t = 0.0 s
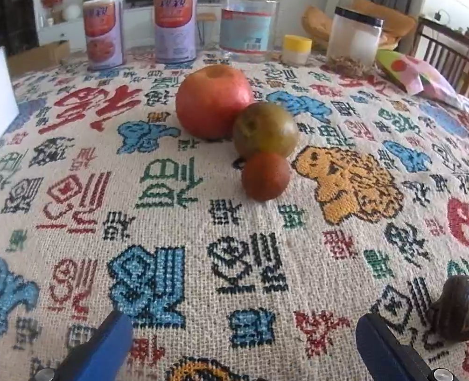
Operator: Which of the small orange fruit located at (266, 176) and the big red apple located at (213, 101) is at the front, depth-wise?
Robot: the small orange fruit
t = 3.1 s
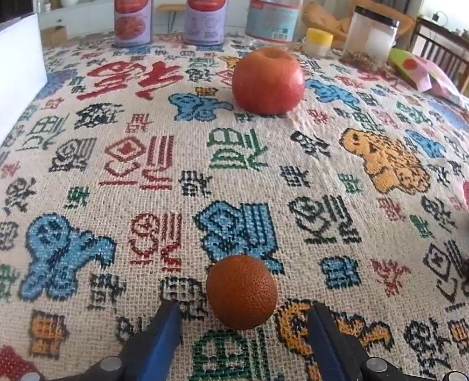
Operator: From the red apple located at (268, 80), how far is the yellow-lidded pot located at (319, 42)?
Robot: 28.5 centimeters
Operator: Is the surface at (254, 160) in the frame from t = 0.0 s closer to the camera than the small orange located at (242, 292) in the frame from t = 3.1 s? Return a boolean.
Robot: false
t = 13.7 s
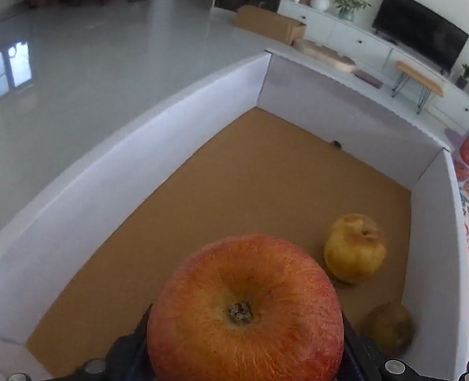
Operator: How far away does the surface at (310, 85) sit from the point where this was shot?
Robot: 38.6 centimeters
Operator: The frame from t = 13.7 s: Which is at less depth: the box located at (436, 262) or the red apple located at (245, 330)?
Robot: the red apple
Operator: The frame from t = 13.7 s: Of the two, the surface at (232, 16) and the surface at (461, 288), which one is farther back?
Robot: the surface at (232, 16)
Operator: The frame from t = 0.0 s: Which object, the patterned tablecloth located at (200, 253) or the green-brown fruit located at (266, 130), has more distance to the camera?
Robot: the green-brown fruit
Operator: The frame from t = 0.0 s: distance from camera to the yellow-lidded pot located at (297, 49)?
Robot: 41.5 centimeters
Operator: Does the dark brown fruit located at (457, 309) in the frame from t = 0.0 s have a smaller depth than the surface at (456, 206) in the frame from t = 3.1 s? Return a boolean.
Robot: true
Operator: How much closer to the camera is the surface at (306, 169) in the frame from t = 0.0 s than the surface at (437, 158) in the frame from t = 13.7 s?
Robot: 11.2 centimeters
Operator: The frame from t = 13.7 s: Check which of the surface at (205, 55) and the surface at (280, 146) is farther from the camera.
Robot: the surface at (205, 55)
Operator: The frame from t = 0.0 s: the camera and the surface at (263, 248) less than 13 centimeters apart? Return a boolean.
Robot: false
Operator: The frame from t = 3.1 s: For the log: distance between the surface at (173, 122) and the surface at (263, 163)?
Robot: 8.4 centimeters
